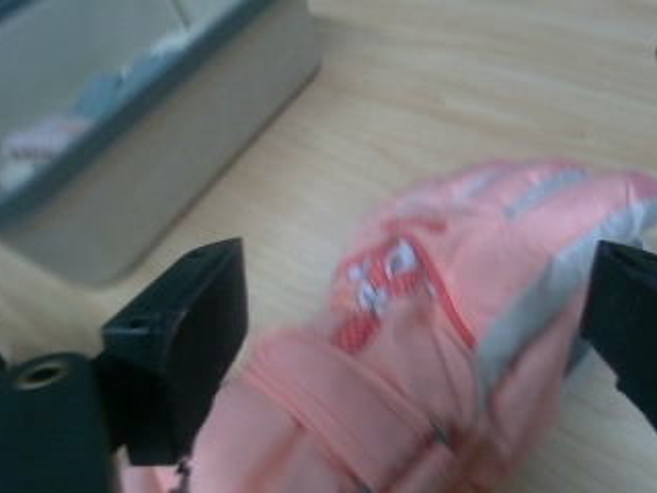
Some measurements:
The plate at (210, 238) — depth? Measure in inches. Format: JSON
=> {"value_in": null}
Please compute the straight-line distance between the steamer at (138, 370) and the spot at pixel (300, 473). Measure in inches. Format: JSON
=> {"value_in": null}
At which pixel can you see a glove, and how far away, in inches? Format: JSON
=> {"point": [430, 298], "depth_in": 5.5}
